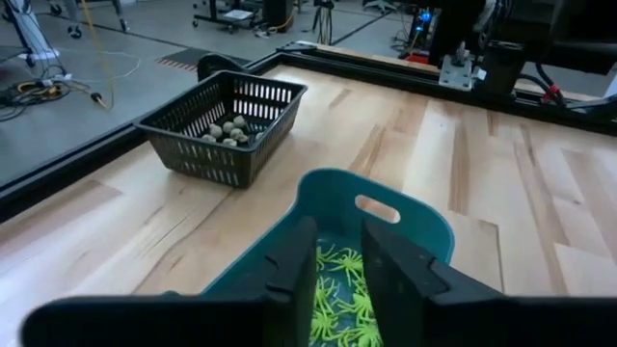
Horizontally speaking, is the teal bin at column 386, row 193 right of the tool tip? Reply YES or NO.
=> YES
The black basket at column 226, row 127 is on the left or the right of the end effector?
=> left
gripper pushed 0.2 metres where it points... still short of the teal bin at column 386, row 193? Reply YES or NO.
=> NO
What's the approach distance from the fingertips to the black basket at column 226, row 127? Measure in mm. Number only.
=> 254
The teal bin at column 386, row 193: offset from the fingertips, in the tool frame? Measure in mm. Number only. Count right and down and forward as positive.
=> [39, 26, 96]
